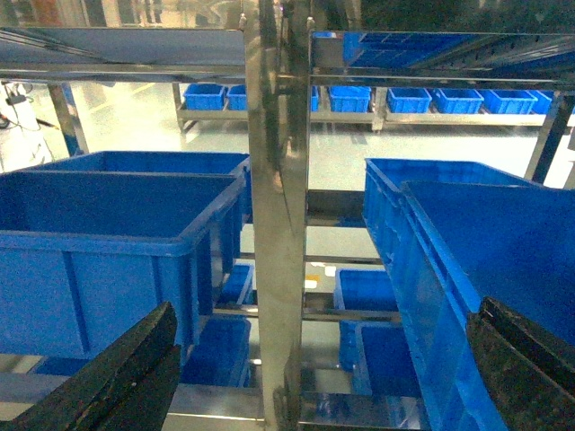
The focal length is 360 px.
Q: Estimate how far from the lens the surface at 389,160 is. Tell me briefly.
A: About 102.6 cm.
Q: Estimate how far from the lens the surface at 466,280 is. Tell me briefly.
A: About 32.9 cm.
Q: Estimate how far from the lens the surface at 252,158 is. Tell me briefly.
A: About 23.7 cm.
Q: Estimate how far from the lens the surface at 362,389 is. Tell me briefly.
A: About 74.6 cm.
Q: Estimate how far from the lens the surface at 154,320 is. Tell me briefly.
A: About 9.3 cm.
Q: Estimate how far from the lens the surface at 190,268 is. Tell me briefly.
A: About 42.3 cm.
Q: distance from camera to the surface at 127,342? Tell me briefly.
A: Approximately 8.5 cm.
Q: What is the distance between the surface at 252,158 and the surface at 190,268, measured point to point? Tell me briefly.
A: Around 22.9 cm, point to point.
